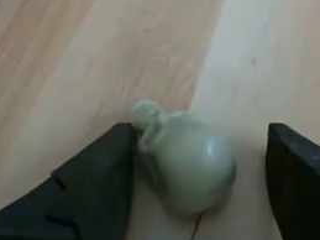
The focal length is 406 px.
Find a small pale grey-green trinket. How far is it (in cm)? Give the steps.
Position in the image: (188, 162)
Edge pixels: (168, 113), (207, 210)
Span in pixels = √((207 − 168)² + (210 − 113)²) = 105 px
True span ≈ 2.6 cm
Depth = focal length × true span / span in pixels = 406 × 2.6 / 105 = 10.1 cm
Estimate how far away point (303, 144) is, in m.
0.092
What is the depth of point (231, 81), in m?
0.125
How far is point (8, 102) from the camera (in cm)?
12.1
